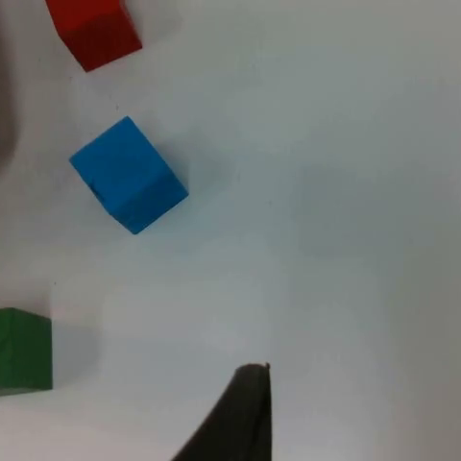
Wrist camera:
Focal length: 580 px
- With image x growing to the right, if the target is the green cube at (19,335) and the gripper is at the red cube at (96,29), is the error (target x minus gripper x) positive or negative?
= negative
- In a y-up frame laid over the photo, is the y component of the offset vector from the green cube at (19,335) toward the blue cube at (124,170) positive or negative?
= positive
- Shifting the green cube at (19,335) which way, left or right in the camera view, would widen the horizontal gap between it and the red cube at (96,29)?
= left
